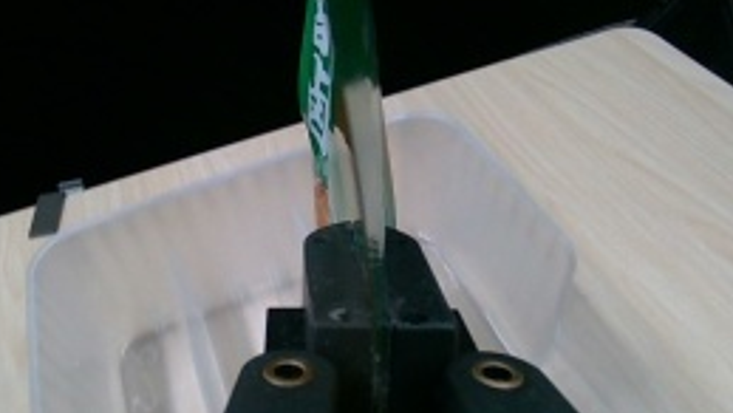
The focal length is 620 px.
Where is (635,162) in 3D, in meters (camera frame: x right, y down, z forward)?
(0.182, -0.029, 0.446)

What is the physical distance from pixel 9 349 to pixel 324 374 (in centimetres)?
36.7

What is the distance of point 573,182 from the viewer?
43.6 centimetres

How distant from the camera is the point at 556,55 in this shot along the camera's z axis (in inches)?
21.35

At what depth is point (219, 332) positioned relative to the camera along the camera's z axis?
360mm

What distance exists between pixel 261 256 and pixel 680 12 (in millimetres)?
1287

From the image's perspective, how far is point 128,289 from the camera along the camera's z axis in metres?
0.337

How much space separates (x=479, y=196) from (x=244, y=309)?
0.507ft

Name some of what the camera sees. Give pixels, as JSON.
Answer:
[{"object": "clear ribbed rectangular plastic tub", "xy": [120, 312]}, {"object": "thin green strip", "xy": [338, 69]}]

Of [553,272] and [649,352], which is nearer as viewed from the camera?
[553,272]

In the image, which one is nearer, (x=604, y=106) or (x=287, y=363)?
(x=287, y=363)

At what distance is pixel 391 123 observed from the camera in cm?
35.1

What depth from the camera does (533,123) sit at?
482mm

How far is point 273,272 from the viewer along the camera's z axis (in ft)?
1.239

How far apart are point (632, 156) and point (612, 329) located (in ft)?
0.488

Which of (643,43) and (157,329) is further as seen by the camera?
(643,43)

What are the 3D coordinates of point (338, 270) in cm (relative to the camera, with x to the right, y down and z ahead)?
(-0.5, 1.0, 9.2)

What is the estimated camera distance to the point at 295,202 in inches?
13.87
